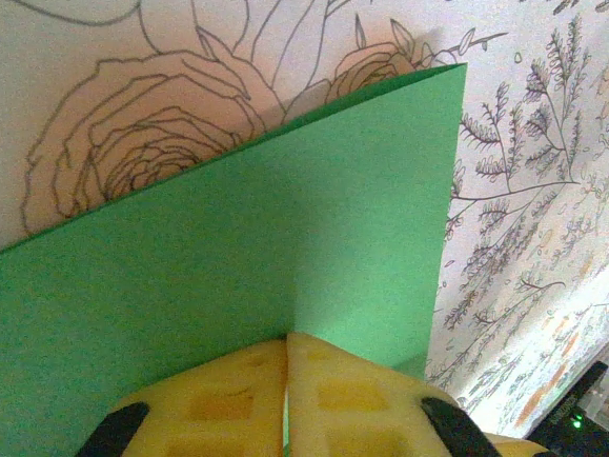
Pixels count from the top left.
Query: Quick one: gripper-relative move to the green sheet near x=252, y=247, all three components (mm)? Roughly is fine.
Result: 6 millimeters left; 34 millimeters up; 8 millimeters back
